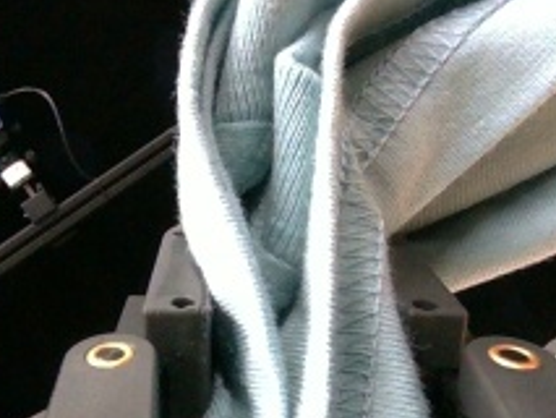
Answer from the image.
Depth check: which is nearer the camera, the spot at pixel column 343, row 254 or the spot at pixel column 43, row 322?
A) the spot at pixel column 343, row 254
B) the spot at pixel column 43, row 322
A) the spot at pixel column 343, row 254
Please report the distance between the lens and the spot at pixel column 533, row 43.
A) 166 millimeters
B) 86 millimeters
B) 86 millimeters
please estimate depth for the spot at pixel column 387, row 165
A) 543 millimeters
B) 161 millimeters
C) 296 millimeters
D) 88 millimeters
D) 88 millimeters
